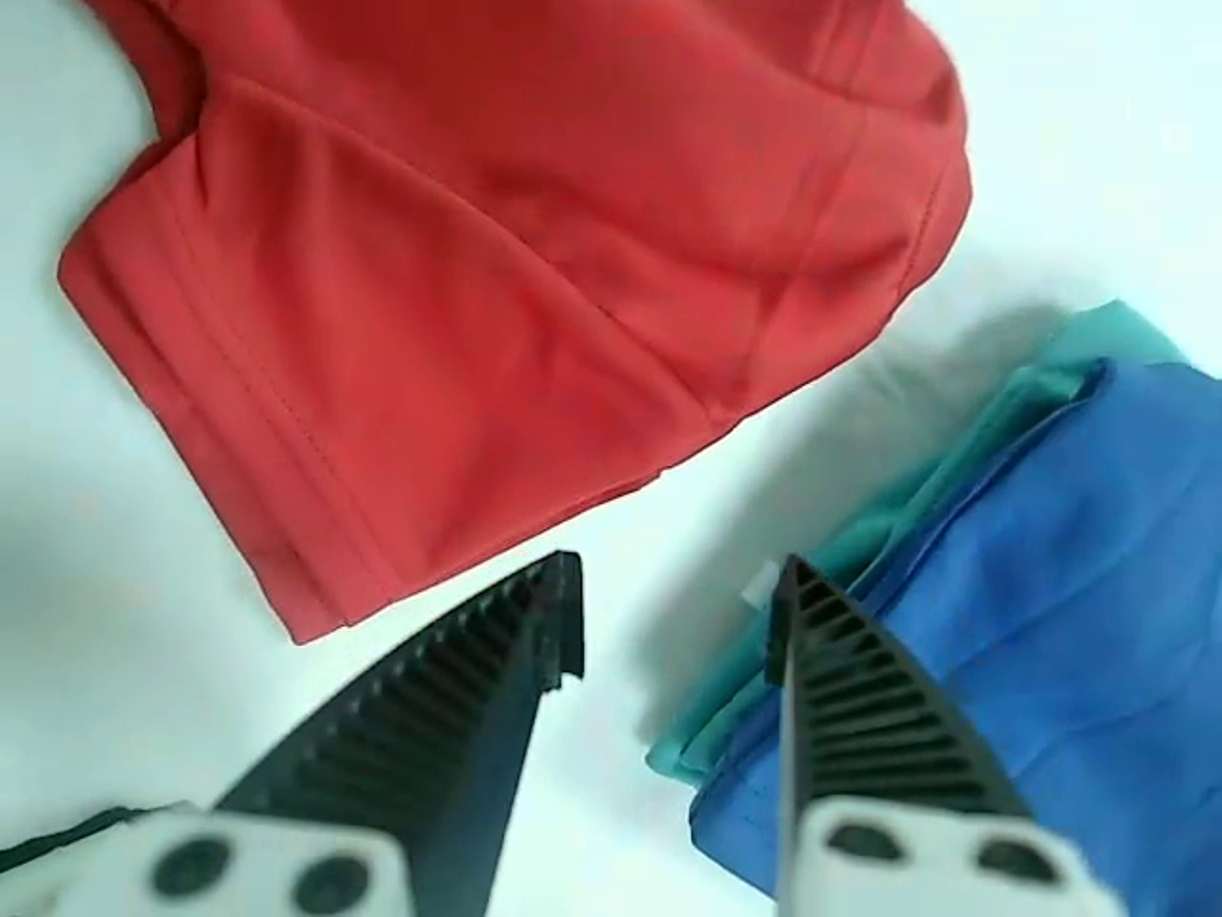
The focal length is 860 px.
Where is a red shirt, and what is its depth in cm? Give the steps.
Position in the image: (440, 272)
Endpoints: (86, 319), (884, 319)
Size in pixels = 884 - 86 = 798 px
Real size ≈ 18.5 cm
Depth = focal length · real size / size in pixels = 860 · 18.5 / 798 = 19.9 cm
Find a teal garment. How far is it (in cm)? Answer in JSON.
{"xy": [1041, 386], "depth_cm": 21.0}
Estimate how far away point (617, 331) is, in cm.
20.4
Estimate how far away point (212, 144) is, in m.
0.18
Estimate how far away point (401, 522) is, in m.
0.21
